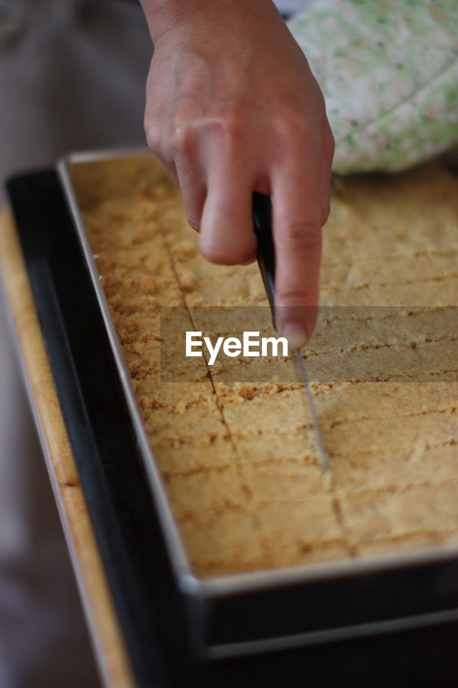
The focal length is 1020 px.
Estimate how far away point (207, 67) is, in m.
0.431
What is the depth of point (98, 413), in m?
0.464
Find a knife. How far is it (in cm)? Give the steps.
Pixel: (270, 289)
Endpoints: (253, 194), (325, 469)
Span in the image = √((325 − 253)² + (469 − 194)²) = 284 px
True span ≈ 12.0 cm
Distance from the camera = focal length × true span ÷ span in the image = 1020 × 12.0 ÷ 284 = 43.1 cm
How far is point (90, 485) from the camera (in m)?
0.435
